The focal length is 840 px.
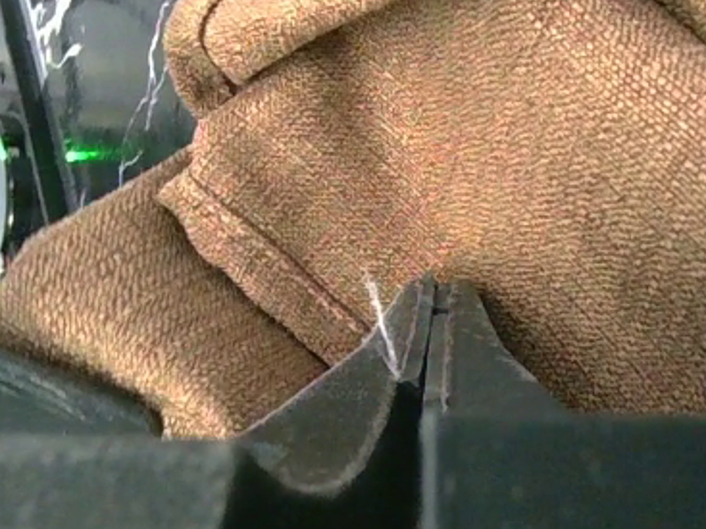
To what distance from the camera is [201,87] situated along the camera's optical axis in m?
0.162

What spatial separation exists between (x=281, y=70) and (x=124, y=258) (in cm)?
4.2

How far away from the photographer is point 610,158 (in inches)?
4.31

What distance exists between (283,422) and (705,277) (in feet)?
0.180

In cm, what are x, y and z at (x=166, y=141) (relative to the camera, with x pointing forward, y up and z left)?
(27.0, 3.9, 5.7)

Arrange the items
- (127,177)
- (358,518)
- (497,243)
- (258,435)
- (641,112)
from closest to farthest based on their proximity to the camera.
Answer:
1. (358,518)
2. (258,435)
3. (641,112)
4. (497,243)
5. (127,177)

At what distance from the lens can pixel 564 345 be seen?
122mm

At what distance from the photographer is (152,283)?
0.469 ft

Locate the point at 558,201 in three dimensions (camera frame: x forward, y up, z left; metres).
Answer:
(0.118, 0.009, -0.030)

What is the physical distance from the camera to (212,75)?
0.159 m

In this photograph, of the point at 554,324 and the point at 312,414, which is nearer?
the point at 312,414

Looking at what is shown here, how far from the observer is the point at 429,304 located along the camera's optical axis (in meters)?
0.131

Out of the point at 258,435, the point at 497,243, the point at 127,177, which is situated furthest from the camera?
the point at 127,177

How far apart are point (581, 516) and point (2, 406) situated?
11.6 cm

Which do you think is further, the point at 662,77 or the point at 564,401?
the point at 564,401

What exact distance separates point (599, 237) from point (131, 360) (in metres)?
0.073

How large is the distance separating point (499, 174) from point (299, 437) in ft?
0.197

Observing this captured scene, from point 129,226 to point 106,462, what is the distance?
11.6 centimetres

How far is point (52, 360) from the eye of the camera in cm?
13.8

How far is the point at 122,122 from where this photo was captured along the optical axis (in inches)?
11.87

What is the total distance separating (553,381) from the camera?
126mm

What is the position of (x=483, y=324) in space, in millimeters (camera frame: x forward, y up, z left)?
(119, -9, -19)
